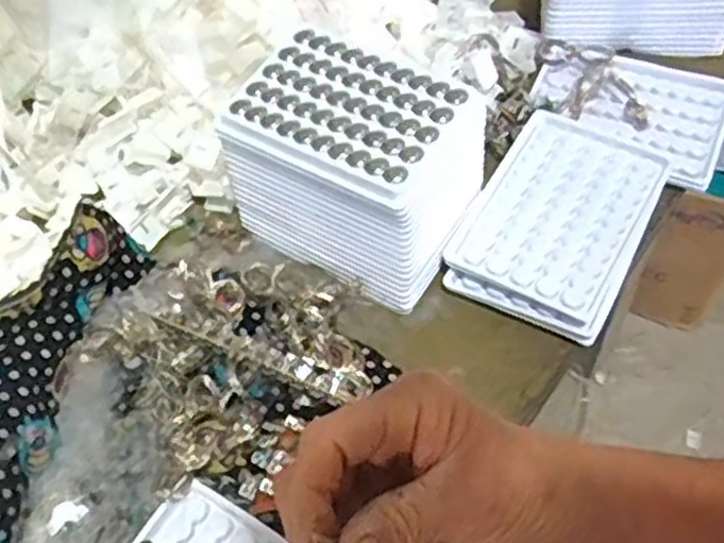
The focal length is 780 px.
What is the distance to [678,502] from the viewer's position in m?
0.310

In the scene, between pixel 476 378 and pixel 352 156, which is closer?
pixel 352 156

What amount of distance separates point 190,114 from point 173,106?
0.81 inches

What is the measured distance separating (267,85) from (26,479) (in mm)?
254

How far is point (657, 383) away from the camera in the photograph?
1134 mm

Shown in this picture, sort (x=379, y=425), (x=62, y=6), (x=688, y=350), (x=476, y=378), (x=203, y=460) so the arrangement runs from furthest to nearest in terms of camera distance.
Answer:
(x=688, y=350)
(x=62, y=6)
(x=476, y=378)
(x=203, y=460)
(x=379, y=425)

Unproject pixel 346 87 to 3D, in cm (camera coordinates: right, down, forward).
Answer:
(-0.9, -10.5, 44.4)

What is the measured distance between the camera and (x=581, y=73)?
545mm

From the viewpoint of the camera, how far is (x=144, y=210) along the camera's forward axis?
1.667 ft

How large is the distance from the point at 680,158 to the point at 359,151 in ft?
0.740

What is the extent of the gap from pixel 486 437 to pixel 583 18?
36.8 centimetres

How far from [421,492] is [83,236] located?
0.846 ft

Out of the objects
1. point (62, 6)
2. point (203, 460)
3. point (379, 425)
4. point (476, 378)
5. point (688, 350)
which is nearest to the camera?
point (379, 425)

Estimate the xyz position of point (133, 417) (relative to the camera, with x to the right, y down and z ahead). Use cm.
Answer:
(-13.2, 8.4, 44.7)

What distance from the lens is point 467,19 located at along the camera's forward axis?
58.3 centimetres

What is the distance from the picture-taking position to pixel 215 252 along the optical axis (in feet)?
1.675

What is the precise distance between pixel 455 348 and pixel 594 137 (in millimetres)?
167

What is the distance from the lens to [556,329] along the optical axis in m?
0.450

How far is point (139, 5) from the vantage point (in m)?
0.527

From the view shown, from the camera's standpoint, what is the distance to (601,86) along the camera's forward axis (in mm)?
541

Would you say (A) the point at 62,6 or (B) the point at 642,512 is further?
(A) the point at 62,6

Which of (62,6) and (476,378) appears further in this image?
(62,6)

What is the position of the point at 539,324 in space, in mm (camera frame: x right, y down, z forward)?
(104, 31, 454)
